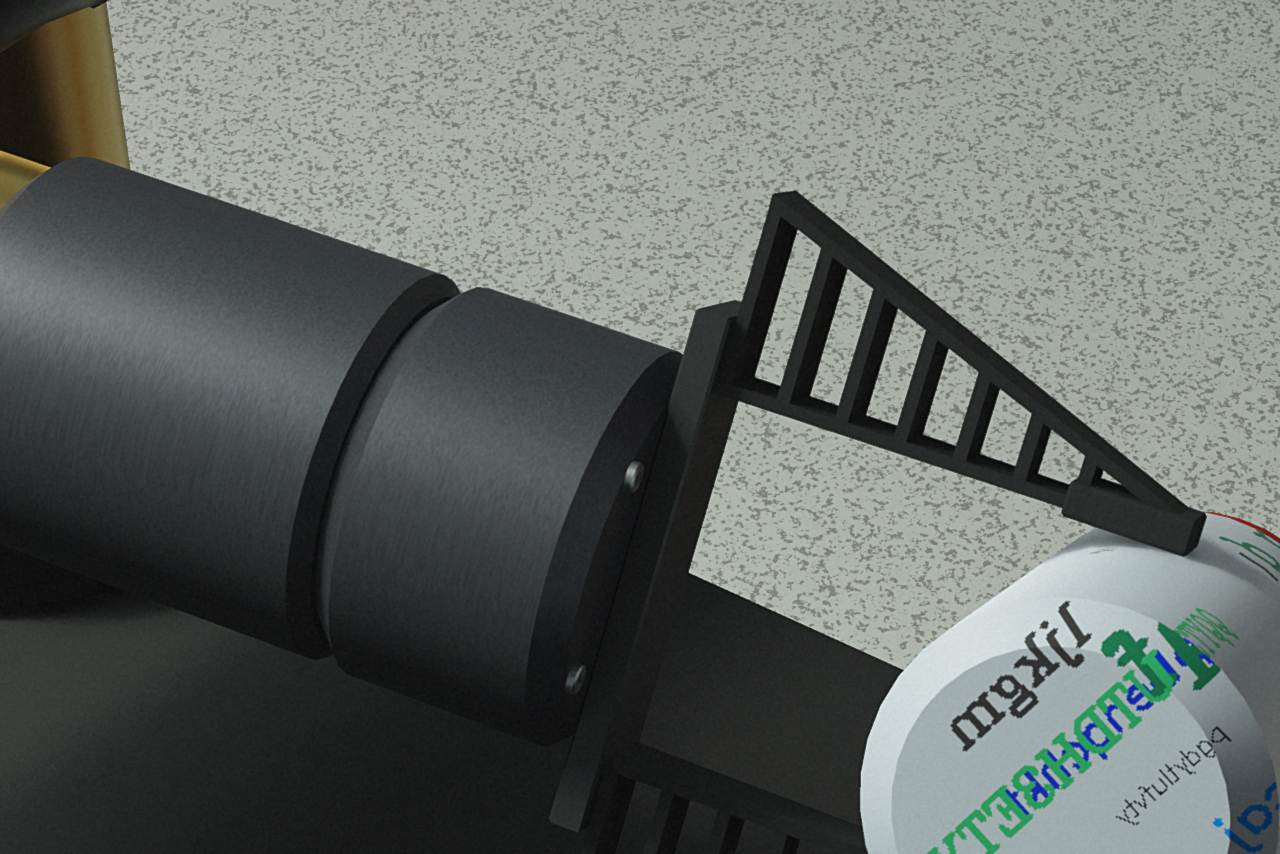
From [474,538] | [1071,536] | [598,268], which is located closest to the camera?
[474,538]

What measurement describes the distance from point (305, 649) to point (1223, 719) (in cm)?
16.4

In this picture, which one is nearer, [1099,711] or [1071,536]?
[1099,711]

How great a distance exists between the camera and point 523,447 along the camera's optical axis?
55.4 cm

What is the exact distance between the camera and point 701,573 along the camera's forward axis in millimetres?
1726

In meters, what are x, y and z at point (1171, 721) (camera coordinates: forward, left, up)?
(0.492, -0.074, -0.041)

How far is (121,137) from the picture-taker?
0.74 metres

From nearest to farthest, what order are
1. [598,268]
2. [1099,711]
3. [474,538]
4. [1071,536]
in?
[1099,711] < [474,538] < [1071,536] < [598,268]

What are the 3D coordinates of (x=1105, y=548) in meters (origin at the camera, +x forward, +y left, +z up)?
(0.554, -0.073, -0.019)

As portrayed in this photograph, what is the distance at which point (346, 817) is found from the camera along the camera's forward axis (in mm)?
720

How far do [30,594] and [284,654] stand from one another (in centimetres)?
5.7

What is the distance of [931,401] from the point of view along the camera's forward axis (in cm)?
56.9

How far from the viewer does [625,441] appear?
1.827ft

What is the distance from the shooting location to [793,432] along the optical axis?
180.2 centimetres

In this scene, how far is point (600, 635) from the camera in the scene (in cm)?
57.3

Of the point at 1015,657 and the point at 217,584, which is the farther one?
the point at 217,584

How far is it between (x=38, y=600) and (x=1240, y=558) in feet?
0.98

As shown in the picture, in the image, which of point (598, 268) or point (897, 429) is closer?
point (897, 429)

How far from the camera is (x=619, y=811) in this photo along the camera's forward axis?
58.8cm

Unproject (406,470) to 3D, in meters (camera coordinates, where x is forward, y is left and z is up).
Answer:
(0.556, 0.037, -0.007)

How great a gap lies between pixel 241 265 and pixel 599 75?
147.1 cm

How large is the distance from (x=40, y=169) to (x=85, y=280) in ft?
0.13
